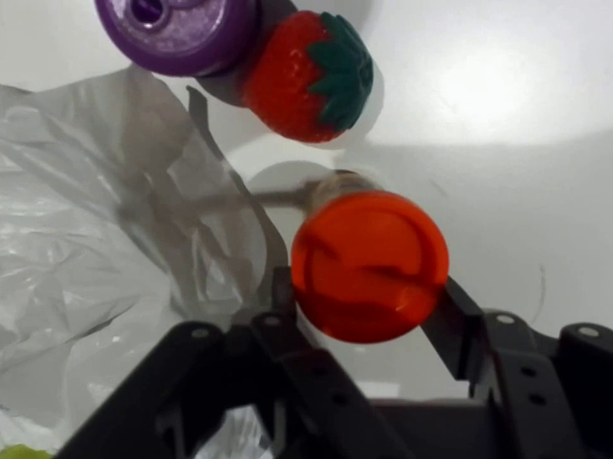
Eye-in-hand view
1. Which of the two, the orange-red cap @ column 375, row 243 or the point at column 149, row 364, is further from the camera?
orange-red cap @ column 375, row 243
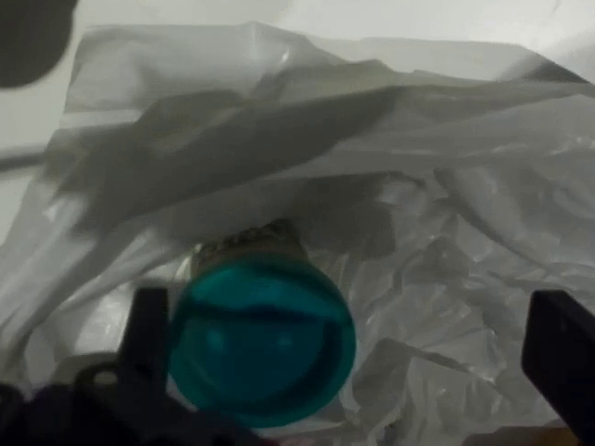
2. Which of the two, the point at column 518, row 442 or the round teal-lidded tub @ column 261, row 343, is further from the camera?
point at column 518, row 442
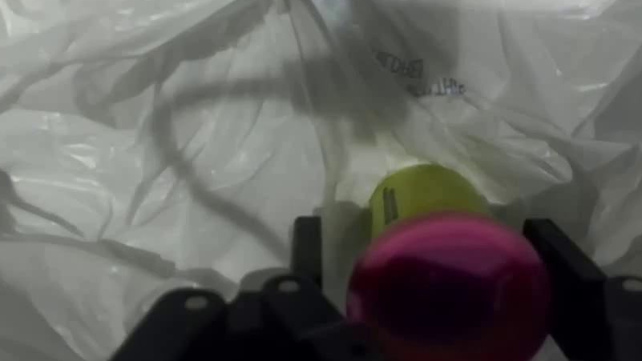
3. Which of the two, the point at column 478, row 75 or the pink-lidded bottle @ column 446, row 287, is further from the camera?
point at column 478, row 75
